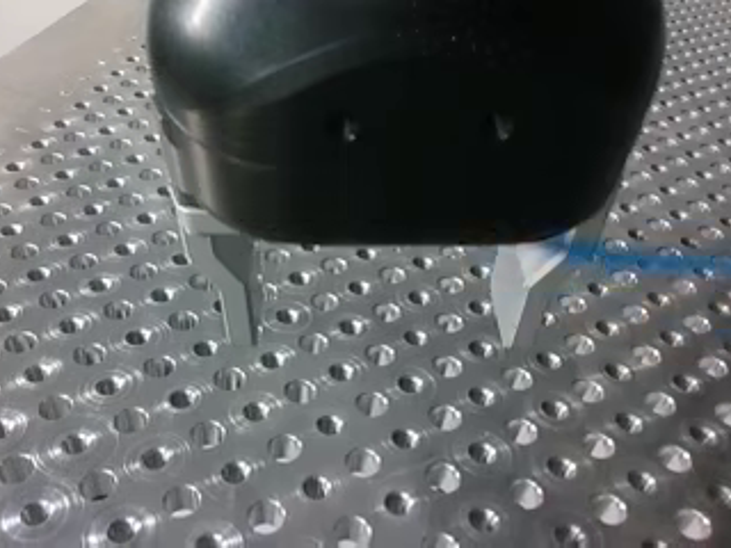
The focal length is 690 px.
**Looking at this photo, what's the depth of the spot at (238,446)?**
6.8 in

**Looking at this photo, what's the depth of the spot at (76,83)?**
13.0 in

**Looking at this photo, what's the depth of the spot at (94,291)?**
8.4 in

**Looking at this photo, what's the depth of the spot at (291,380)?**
7.6 in

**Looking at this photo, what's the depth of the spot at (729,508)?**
6.9 in

